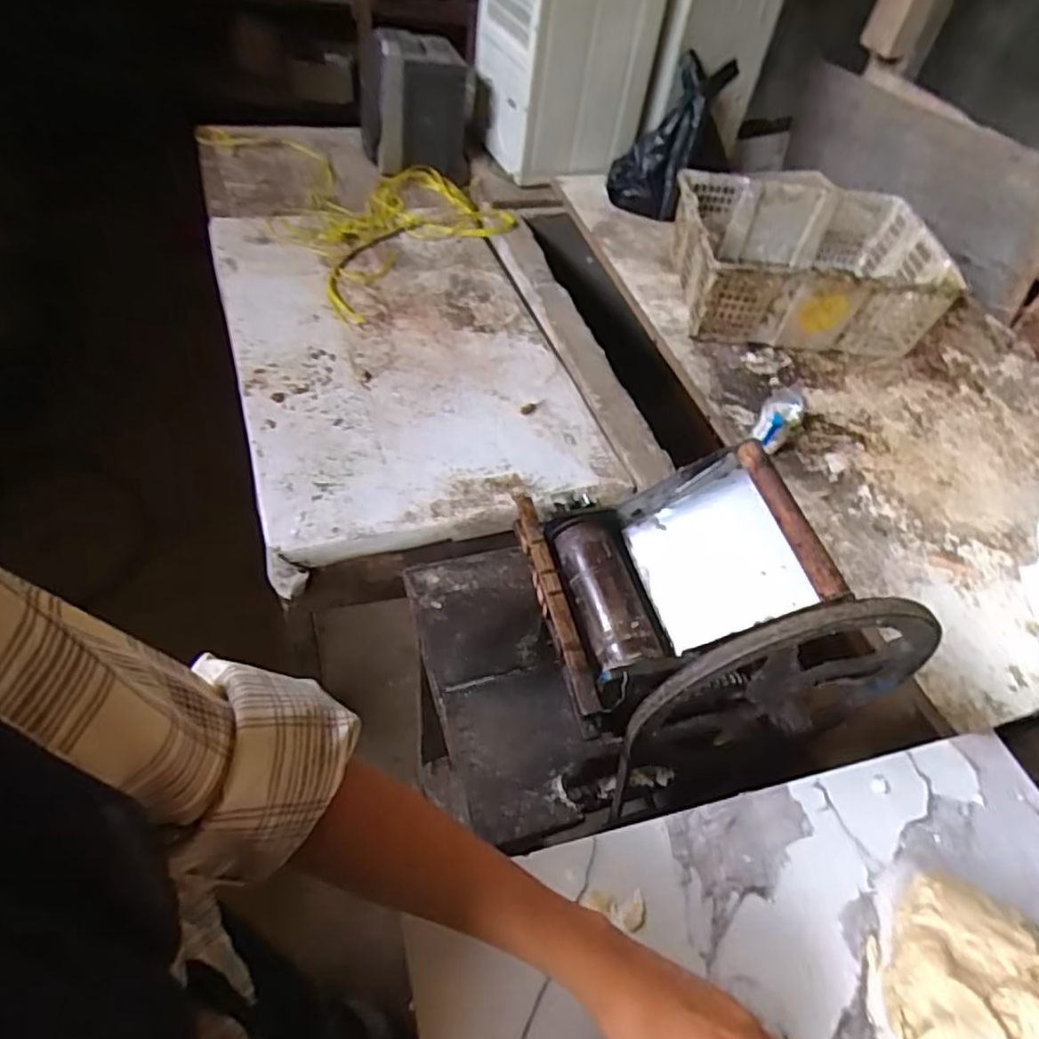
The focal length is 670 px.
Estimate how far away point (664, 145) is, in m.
1.41
